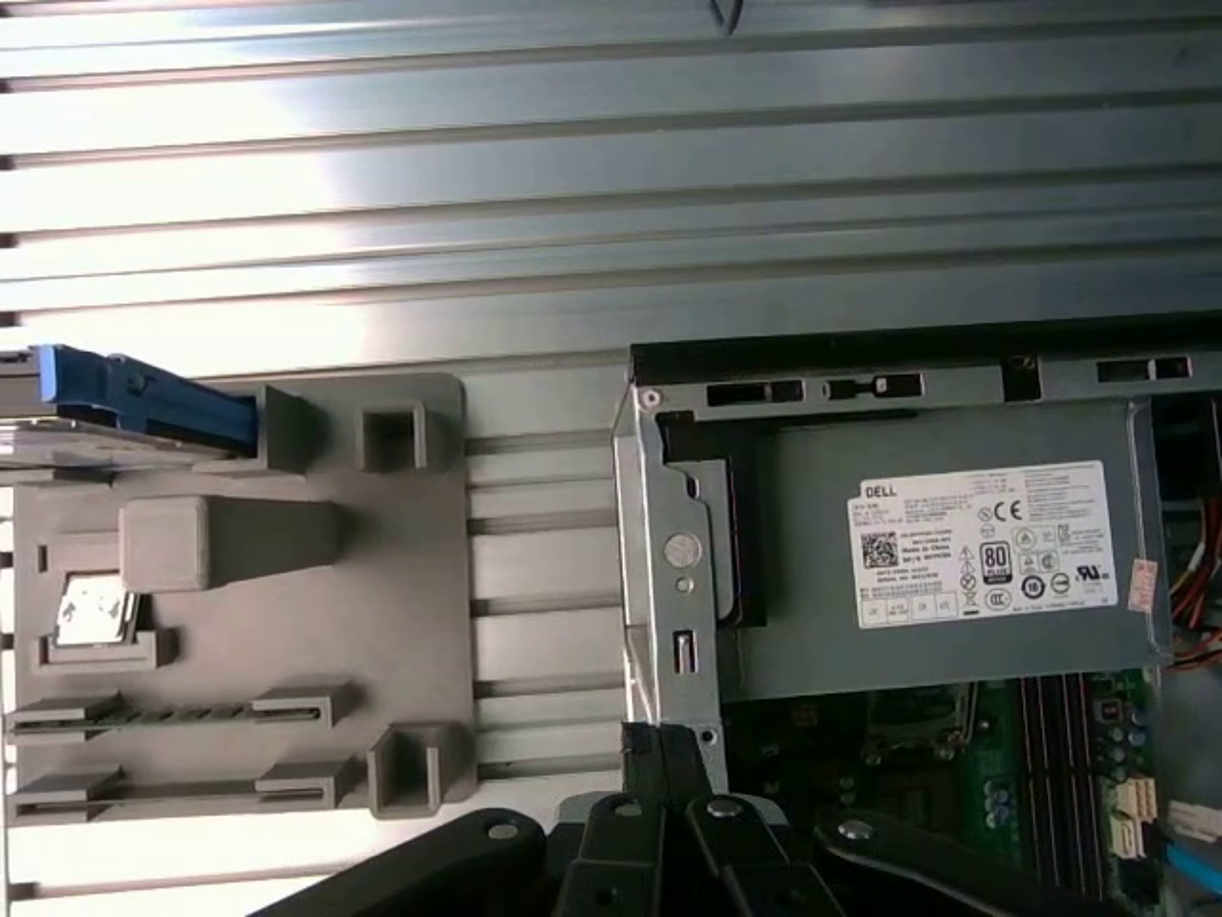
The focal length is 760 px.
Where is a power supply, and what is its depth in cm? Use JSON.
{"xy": [936, 554], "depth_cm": 21.8}
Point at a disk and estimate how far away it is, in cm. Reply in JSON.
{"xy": [140, 392], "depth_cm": 24.5}
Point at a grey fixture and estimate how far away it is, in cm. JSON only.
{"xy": [289, 612], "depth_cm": 36.3}
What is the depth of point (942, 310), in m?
0.38
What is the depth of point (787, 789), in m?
0.35
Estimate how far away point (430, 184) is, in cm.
37.8
